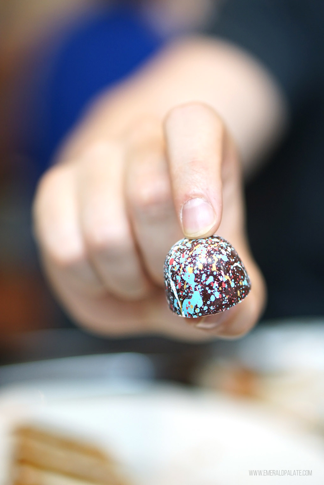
What gripper opening do I need for the chocolate truffle located at 204,277? In centimetres, please. Roughly is fine. Roughly 3 cm.
please estimate depth for the chocolate truffle located at 204,277
In centimetres, please. Roughly is fine. Roughly 19 cm.
